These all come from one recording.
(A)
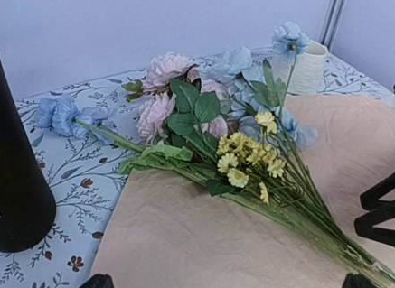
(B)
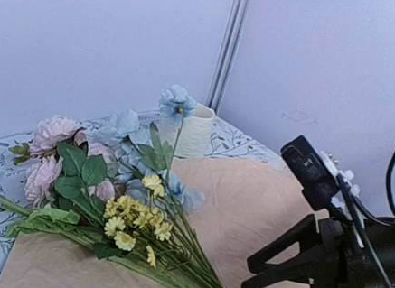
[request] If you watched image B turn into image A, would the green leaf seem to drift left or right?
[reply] right
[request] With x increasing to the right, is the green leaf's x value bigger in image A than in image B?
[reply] yes
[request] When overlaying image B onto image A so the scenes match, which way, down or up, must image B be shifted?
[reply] up
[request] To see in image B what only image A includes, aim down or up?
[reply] down
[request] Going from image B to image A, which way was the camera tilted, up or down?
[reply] down
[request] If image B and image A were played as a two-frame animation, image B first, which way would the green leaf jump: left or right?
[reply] right
